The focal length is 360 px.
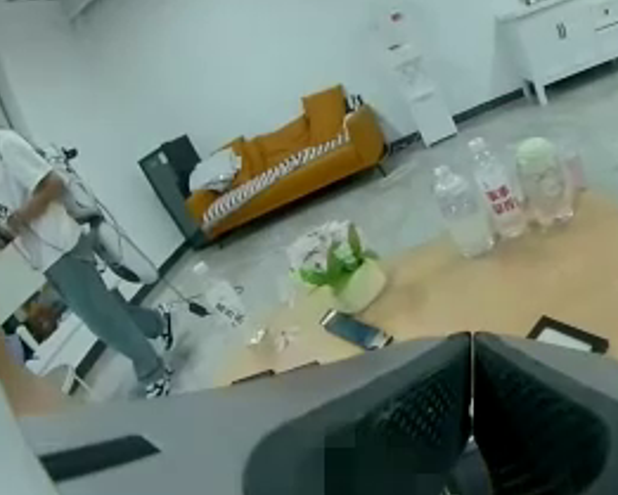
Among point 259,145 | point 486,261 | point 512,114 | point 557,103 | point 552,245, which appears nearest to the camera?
point 552,245

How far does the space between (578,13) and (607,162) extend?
1.508m

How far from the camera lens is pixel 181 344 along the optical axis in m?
2.538

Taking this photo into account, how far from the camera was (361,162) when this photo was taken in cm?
272.3

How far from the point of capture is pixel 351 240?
78.0 cm

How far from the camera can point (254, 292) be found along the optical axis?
7.847ft

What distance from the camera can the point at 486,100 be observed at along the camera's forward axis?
267.4cm

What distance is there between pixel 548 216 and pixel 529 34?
224.7 cm

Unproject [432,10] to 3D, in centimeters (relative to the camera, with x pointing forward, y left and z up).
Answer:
(242.9, -86.6, 193.6)

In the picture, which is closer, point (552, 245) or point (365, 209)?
point (552, 245)

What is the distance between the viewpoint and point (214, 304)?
0.890 meters

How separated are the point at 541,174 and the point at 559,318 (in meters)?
0.275

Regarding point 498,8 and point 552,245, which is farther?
point 498,8

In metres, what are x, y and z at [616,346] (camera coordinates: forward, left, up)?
(0.354, -0.374, -0.157)

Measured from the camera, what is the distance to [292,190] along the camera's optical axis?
298.7 centimetres

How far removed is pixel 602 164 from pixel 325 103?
92.44 inches

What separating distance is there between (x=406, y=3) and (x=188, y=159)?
8.160ft

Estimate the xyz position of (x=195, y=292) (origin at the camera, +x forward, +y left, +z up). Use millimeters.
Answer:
(3127, 905, -363)

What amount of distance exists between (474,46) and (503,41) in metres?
0.260

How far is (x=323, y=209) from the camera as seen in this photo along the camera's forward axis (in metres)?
2.881

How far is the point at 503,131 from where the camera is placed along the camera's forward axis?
2.190 metres

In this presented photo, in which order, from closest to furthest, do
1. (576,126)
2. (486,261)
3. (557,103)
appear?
(486,261)
(576,126)
(557,103)
